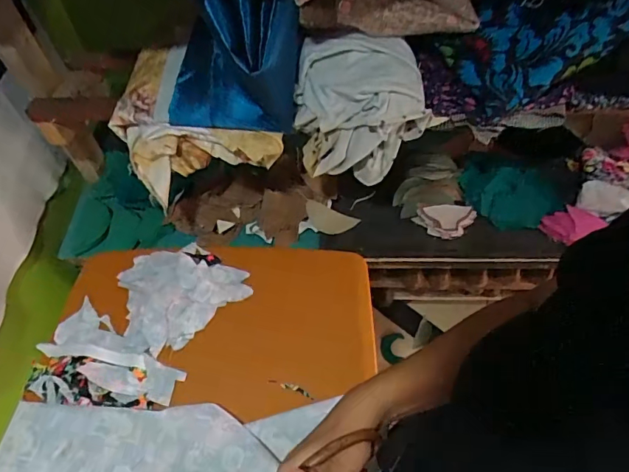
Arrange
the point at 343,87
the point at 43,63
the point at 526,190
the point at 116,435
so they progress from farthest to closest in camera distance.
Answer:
1. the point at 526,190
2. the point at 43,63
3. the point at 343,87
4. the point at 116,435

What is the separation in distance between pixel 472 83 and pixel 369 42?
0.524 ft

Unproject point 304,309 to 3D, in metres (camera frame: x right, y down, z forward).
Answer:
(-0.015, 0.113, 0.702)

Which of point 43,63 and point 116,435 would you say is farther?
point 43,63

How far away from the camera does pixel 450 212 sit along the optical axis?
0.858m

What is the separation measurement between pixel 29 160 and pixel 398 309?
1046mm

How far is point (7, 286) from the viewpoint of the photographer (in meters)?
0.820

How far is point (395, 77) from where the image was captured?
642 millimetres

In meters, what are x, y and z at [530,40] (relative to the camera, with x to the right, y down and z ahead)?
(0.300, -0.272, 0.632)

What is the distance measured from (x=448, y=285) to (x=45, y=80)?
3.008 feet

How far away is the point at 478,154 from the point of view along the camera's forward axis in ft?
3.163

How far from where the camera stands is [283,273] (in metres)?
0.717

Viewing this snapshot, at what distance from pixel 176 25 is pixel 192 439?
0.570m

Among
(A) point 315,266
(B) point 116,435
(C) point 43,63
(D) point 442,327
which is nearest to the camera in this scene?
(B) point 116,435

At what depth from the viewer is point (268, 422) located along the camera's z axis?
1.882ft

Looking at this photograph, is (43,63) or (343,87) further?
(43,63)

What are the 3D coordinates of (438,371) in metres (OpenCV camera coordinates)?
(0.103, 0.113, 0.380)

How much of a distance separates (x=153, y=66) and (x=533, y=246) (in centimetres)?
72.1

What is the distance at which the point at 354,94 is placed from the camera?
0.627m

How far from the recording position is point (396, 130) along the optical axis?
673mm

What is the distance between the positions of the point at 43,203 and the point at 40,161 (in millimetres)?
87

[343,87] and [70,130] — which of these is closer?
[343,87]

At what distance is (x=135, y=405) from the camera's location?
60.9cm
